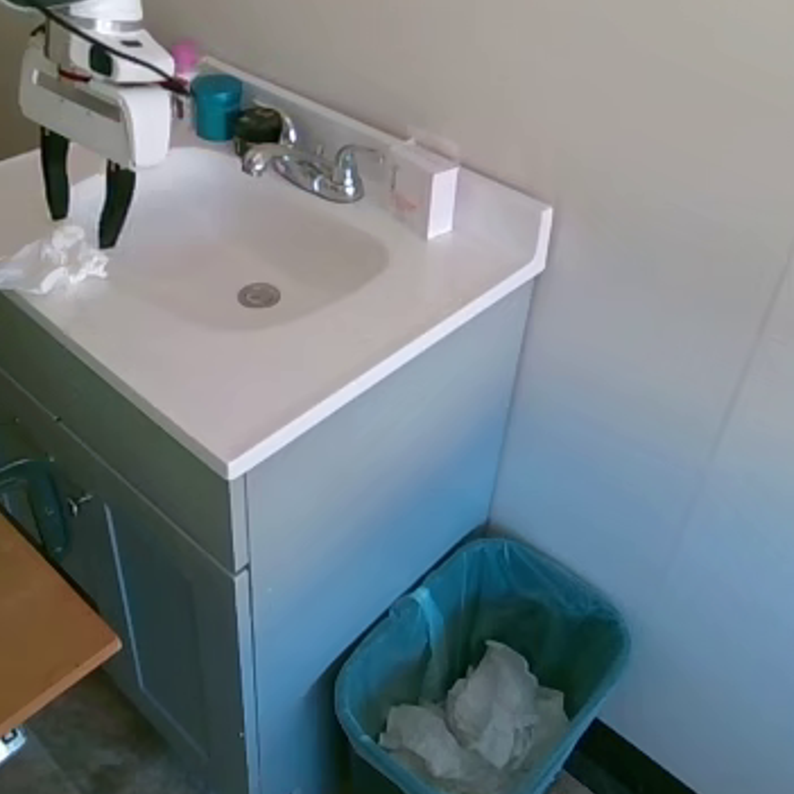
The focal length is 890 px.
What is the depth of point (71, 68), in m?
0.82
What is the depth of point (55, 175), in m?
0.91
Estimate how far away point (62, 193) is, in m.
0.93
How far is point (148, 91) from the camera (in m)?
0.80
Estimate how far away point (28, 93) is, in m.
0.90
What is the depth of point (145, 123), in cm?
79.9
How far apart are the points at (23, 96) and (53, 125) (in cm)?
5.5
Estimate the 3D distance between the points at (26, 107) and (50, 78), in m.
0.06
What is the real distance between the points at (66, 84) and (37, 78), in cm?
5.1
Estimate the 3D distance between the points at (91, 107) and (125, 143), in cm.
5.8
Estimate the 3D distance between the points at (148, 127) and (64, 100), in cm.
11.6
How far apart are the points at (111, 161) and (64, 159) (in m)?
0.10
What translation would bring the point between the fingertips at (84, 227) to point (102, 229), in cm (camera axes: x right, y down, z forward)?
3.0, 0.5, -3.9
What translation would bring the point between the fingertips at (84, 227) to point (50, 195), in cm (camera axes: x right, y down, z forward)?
-3.8, -3.4, 0.8
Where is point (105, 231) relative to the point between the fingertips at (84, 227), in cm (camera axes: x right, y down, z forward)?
3.2, 0.8, -4.1
